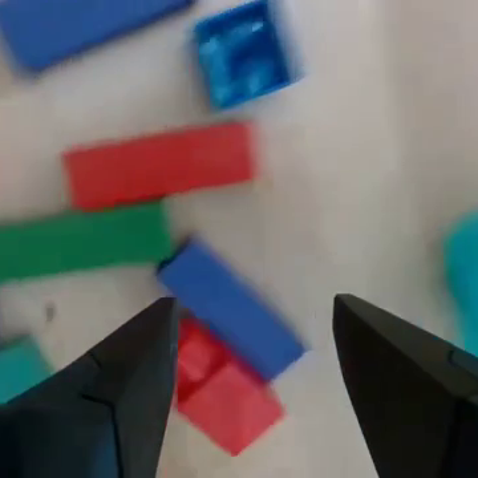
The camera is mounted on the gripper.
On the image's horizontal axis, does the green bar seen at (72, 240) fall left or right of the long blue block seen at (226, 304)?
Left
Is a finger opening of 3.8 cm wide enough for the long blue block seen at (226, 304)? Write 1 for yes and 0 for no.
1
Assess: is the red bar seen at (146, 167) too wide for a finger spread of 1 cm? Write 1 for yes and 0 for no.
1
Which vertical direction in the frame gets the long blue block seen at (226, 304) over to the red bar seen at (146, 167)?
Up
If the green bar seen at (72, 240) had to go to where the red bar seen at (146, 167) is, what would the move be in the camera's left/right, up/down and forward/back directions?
Right by 3.1 cm, up by 2.9 cm and back by 0.5 cm
